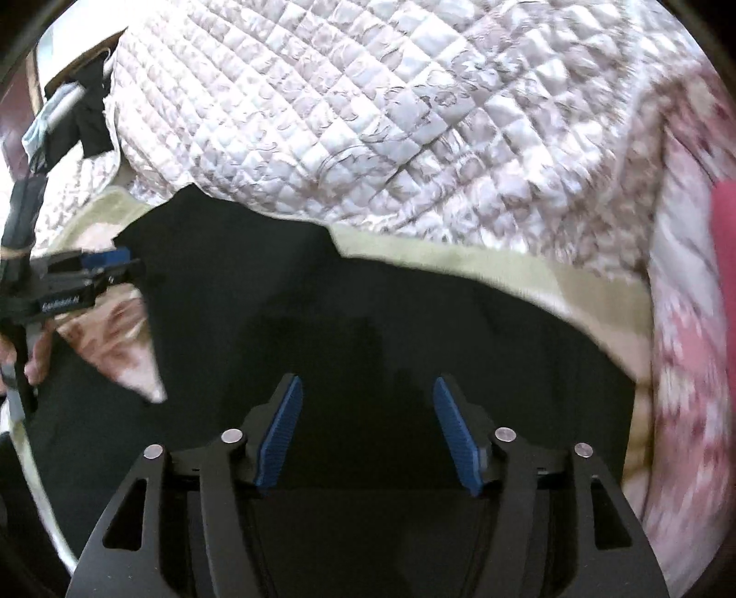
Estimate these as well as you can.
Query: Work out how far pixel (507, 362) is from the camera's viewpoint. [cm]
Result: 15.5 cm
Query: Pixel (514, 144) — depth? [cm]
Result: 20.6 cm
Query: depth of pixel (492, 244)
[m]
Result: 0.267 m
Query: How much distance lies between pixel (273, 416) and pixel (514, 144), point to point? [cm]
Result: 28.2 cm
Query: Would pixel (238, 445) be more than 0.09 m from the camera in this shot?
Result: No
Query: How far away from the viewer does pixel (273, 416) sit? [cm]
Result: 8.6 cm
